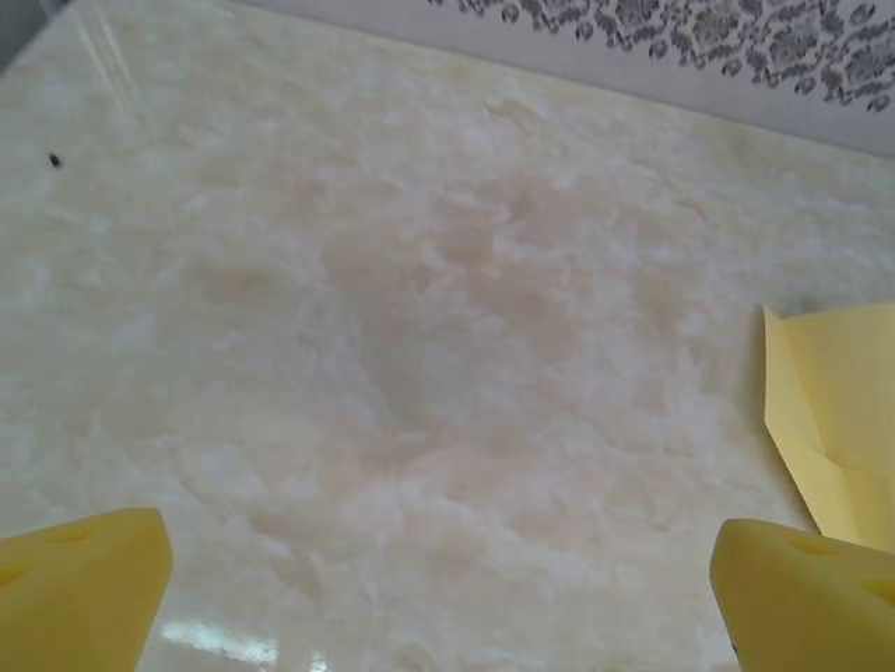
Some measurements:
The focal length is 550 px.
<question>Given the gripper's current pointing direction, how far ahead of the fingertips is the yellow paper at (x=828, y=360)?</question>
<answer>About 22.9 centimeters.</answer>
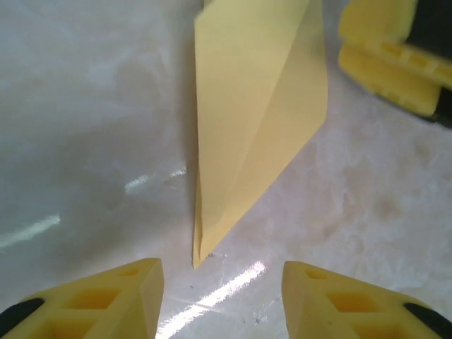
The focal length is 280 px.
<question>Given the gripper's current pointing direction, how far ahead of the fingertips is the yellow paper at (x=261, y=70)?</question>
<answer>About 11.7 centimeters.</answer>
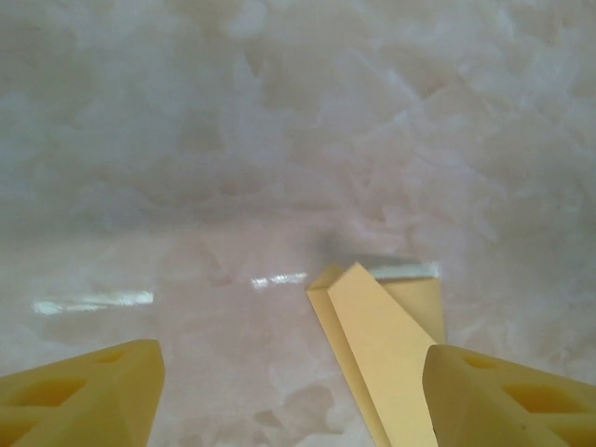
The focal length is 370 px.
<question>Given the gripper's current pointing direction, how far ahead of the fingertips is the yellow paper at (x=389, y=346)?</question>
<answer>About 5.1 centimeters.</answer>
